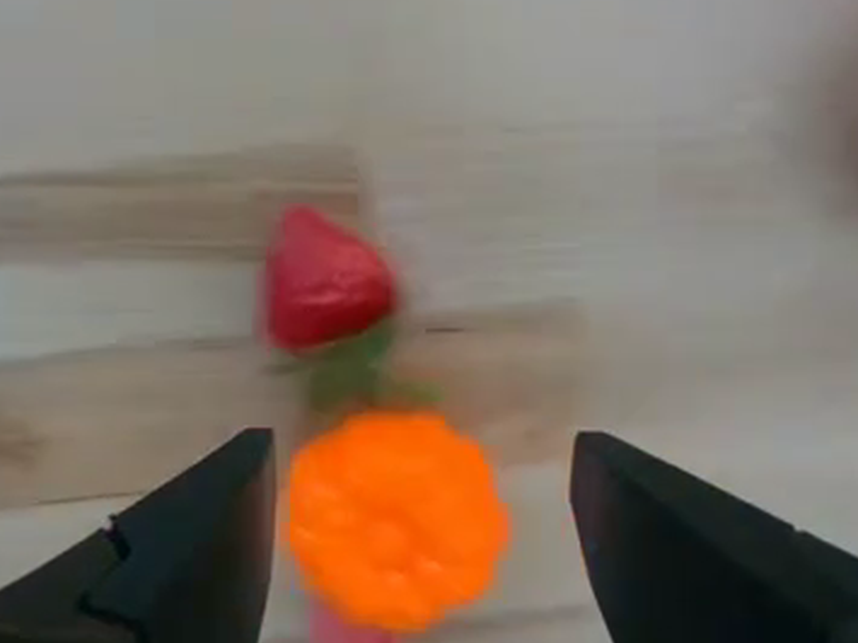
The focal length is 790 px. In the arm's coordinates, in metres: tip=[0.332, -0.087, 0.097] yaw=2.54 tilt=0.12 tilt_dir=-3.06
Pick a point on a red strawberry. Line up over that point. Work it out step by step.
Red strawberry: at (320, 276)
Where the gripper would land: (372, 331)
Gap right in the picture ≈ -0.011 m
Gap up in the picture ≈ 0.013 m
Picture right, in the arm's axes = (cos(yaw), sin(yaw)) = (cos(2.54), sin(2.54)) = (-0.824, 0.566)
Picture up, in the arm's axes = (-sin(yaw), cos(yaw)) = (-0.566, -0.824)
Move = gap right · picture right + gap up · picture up = -0.011 · (-0.824, 0.566) + 0.013 · (-0.566, -0.824) = (0.002, -0.017) m
Goal = tip + move = (0.332, -0.087) + (0.002, -0.017) = (0.334, -0.104) m
Length of the move = √(0.002² + (-0.017)²) = 0.017 m
Lined up before the move (within 0.02 m)? 0.017 < 0.02, so yes
